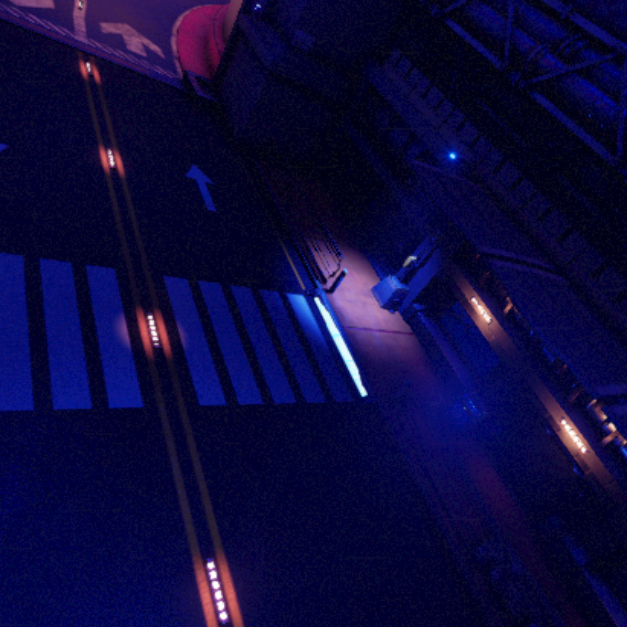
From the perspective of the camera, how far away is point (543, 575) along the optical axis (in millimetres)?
13126

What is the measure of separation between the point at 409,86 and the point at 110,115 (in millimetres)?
11800

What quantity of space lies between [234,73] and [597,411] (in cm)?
2111

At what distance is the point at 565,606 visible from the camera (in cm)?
1269

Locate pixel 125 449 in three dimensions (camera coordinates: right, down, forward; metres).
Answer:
(-3.87, 2.84, 10.07)

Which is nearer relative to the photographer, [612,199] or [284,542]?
[284,542]

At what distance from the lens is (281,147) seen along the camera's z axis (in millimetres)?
24199

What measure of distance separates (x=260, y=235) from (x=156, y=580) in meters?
12.8

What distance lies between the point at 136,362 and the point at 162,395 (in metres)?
1.08

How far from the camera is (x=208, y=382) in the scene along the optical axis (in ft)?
40.8

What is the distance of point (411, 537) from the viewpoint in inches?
474

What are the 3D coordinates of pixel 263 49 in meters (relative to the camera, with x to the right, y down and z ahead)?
(-2.03, -10.87, 21.32)

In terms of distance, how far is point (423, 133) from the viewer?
19.6 meters

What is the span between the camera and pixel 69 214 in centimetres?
1436

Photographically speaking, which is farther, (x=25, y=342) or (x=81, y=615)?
(x=25, y=342)

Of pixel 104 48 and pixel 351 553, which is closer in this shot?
pixel 351 553

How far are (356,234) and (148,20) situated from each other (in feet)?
59.5

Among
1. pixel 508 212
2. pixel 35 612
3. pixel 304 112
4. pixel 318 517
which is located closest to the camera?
pixel 35 612

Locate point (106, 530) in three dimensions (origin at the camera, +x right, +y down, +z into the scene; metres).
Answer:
(-3.77, 3.97, 8.76)

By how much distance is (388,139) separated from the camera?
2164 cm

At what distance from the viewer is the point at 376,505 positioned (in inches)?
481

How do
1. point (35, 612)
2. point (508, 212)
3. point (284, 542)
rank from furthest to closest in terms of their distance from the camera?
point (508, 212), point (284, 542), point (35, 612)

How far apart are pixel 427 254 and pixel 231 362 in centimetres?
926
